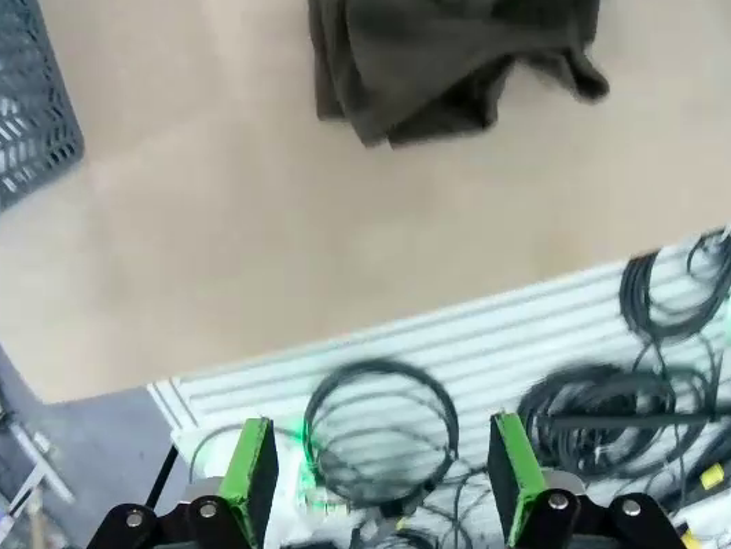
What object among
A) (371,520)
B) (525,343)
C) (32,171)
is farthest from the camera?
(371,520)

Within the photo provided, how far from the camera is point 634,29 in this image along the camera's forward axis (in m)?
0.300

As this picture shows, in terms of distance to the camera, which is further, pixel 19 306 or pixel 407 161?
pixel 19 306

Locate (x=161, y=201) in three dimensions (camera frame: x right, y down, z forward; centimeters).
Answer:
(-16.9, -6.0, 38.5)

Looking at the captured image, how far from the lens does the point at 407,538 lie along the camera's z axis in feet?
2.502

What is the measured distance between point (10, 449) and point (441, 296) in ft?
7.554

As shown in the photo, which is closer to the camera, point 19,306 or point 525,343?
point 19,306

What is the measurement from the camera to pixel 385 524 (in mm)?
647

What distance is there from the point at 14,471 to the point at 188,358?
2222 mm

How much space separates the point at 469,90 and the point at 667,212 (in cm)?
21.4

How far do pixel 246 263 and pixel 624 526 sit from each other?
361 mm

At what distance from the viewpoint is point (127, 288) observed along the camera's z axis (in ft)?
1.395

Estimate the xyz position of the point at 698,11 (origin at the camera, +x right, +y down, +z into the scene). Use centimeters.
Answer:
(25.8, -20.5, 28.4)

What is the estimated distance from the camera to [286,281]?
16.27 inches

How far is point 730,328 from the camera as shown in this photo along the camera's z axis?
1.874 feet

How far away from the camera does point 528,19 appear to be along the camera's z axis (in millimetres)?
260

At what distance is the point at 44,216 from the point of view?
1.302 feet

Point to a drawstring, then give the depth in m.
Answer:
(448, 28), 0.249 m
